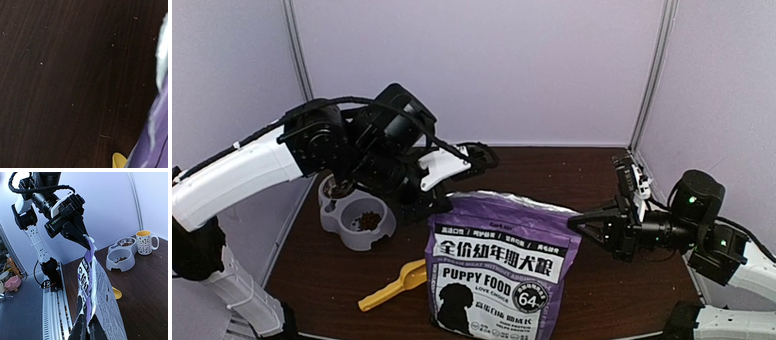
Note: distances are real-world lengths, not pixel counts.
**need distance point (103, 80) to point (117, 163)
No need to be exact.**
15 centimetres

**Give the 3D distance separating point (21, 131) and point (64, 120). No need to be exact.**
10 centimetres

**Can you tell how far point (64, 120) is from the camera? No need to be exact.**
40 centimetres

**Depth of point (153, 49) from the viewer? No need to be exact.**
36 centimetres

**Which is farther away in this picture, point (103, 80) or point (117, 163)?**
point (103, 80)

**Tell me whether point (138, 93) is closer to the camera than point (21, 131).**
yes

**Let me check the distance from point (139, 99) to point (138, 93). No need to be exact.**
1 centimetre

